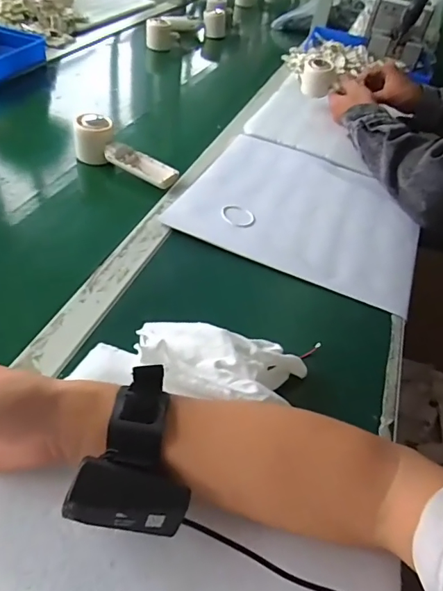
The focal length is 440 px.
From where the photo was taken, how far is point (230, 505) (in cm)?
28.5

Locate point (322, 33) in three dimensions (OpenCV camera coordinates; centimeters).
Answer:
(27.9, -72.2, 122.8)

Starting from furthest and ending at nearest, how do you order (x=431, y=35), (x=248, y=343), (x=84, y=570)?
(x=431, y=35)
(x=248, y=343)
(x=84, y=570)

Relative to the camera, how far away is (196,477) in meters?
0.285

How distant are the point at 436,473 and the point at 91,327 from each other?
1.037 ft

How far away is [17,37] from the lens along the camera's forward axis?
86.9 cm

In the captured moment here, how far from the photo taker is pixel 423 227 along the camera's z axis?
0.661 m

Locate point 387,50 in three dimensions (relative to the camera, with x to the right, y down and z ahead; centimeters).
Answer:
(39.5, -58.3, 105.9)

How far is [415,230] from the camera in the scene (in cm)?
64.8

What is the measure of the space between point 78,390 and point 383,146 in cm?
59.6

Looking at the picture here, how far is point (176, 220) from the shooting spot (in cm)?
56.9

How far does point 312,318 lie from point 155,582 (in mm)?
321

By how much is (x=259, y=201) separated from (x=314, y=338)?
0.741ft

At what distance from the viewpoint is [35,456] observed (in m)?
0.288

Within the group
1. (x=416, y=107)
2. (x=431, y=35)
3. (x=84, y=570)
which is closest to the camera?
(x=84, y=570)

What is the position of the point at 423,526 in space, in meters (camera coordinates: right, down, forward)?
(0.111, 0.126, 0.243)

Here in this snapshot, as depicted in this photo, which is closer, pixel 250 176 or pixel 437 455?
pixel 250 176

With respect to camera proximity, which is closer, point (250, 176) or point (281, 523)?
point (281, 523)

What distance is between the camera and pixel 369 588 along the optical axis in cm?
28.1

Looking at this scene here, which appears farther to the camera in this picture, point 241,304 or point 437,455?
point 437,455

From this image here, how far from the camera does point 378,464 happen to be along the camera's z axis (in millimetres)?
274

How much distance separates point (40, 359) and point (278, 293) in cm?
26.8

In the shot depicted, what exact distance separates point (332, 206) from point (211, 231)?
7.73 inches
